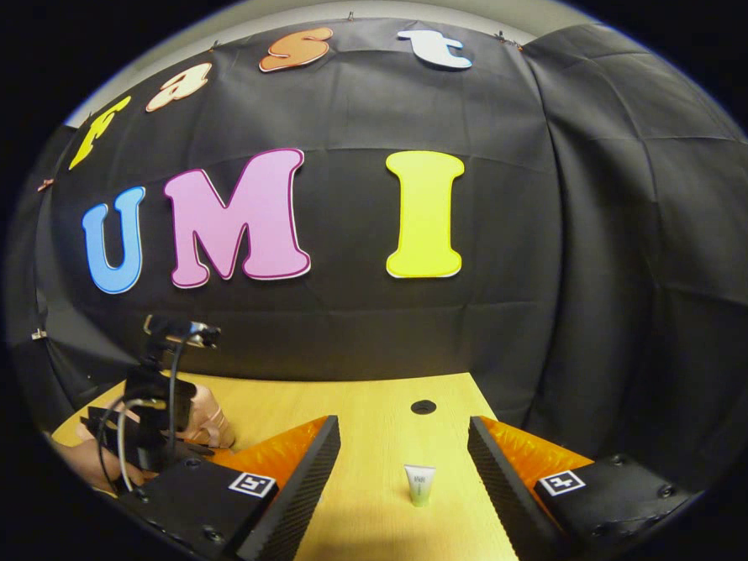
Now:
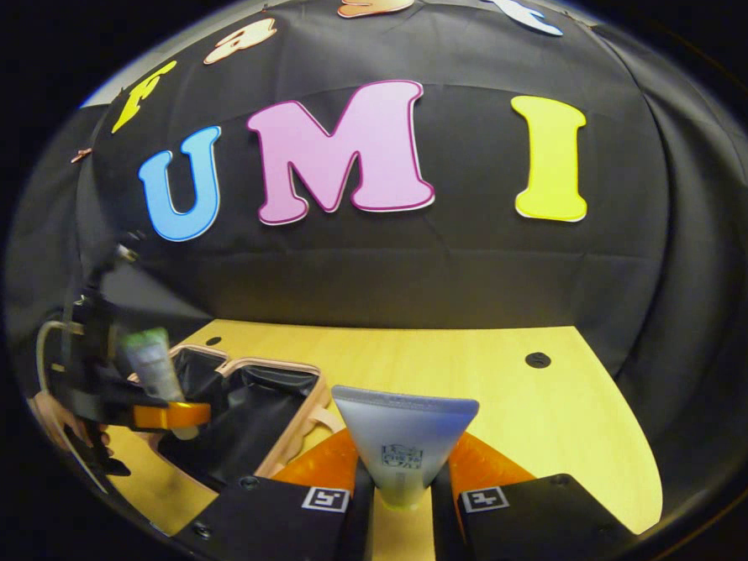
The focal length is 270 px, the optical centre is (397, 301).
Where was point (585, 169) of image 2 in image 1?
[460, 221]
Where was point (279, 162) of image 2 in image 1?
[186, 230]
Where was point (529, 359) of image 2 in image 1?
[415, 406]
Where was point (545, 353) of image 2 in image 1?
[432, 401]
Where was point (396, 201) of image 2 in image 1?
[278, 270]
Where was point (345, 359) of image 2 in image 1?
[249, 409]
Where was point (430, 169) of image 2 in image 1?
[310, 236]
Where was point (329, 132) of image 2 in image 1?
[224, 203]
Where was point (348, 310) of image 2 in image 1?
[251, 365]
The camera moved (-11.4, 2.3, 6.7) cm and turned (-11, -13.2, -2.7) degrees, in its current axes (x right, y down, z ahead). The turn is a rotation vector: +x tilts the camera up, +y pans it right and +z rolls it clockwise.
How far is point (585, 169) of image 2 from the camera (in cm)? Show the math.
Same point in image 1: (460, 221)
Lens distortion: too large to triangulate
Depth by eye ~ 39.1 cm
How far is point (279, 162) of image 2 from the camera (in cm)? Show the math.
Same point in image 1: (186, 230)
Lens distortion: too large to triangulate
Depth by eye ~ 42.6 cm
